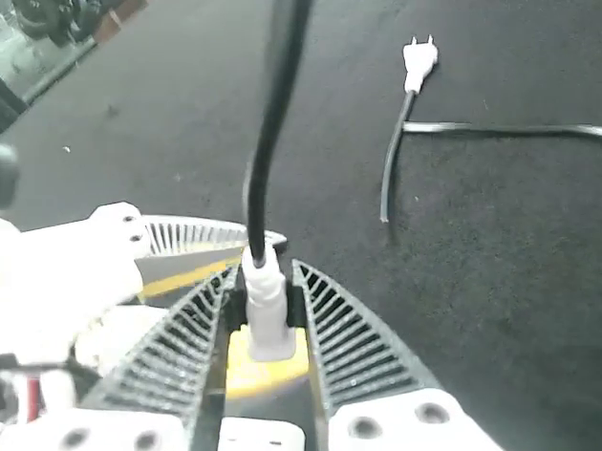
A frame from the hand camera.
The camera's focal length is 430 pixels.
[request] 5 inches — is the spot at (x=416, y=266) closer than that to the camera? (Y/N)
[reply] N
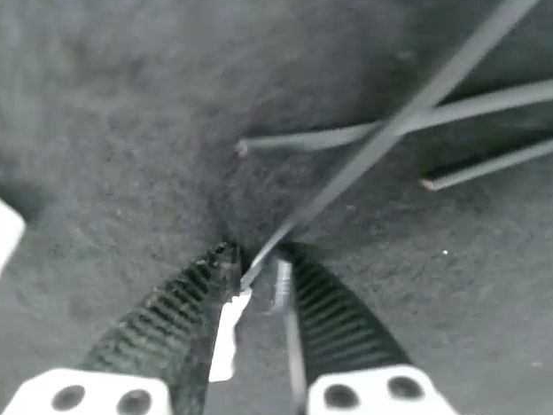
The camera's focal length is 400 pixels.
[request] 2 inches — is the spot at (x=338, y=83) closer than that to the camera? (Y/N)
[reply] N
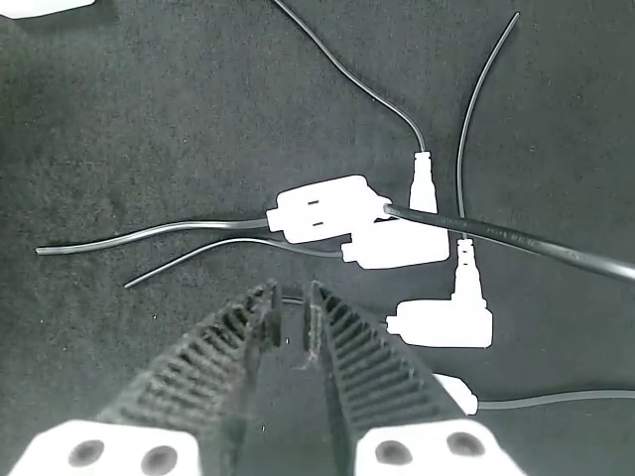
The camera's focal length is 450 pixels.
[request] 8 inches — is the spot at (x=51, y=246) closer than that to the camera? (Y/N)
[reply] N
